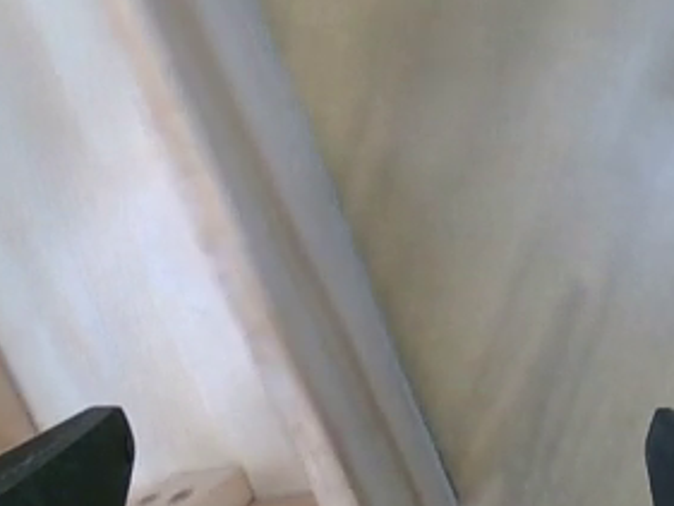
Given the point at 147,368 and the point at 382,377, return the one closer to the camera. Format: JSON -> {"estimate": "point at 382,377"}
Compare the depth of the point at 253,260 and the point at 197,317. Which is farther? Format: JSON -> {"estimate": "point at 197,317"}
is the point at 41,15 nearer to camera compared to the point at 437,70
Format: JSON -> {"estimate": false}
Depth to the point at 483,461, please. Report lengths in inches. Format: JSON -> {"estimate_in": 13}
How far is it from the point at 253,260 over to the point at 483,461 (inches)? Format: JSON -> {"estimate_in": 4}
